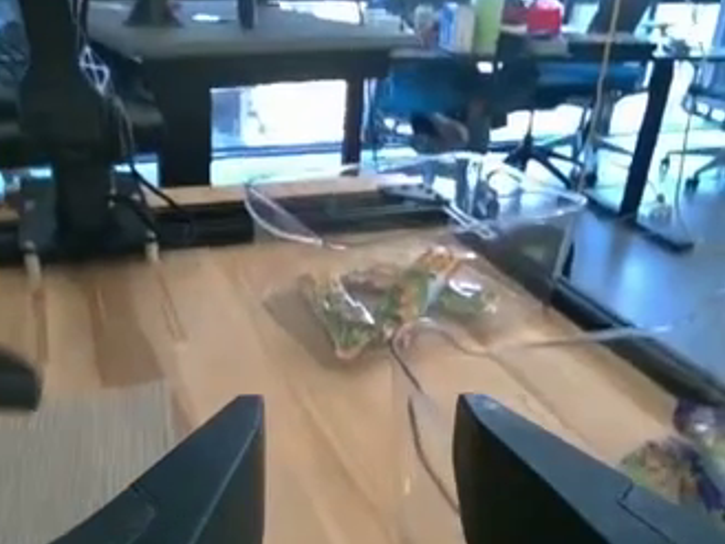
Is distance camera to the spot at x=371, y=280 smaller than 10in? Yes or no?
no
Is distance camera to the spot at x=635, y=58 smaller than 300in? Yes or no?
yes
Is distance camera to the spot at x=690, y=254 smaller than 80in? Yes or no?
no
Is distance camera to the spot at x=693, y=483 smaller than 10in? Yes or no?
no
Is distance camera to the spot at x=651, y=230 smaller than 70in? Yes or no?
no
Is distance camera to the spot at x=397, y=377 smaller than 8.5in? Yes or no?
no
